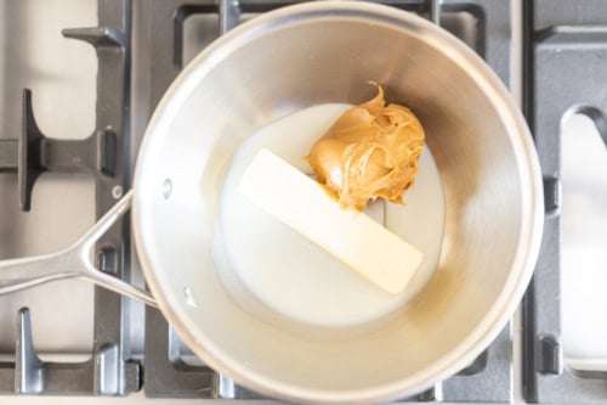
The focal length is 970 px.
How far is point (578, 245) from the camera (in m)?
0.579
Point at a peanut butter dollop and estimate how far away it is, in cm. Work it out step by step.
Position in the image: (369, 153)
Edges: (325, 189), (414, 116)
Size in the image = √((414 − 325)² + (189 − 116)²) = 115 px
Actual size ≈ 6.7 cm
Depth = focal length × actual size ÷ size in the image = 970 × 6.7 ÷ 115 = 56.5 cm
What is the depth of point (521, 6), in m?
0.572
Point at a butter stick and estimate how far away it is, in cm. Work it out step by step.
Position in the image: (329, 223)
Edges: (247, 169), (412, 276)
Size in the image = √((412 − 247)² + (276 − 169)²) = 197 px
Actual size ≈ 11.8 cm
Depth = focal length × actual size ÷ size in the image = 970 × 11.8 ÷ 197 = 58.1 cm
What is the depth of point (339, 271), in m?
0.595
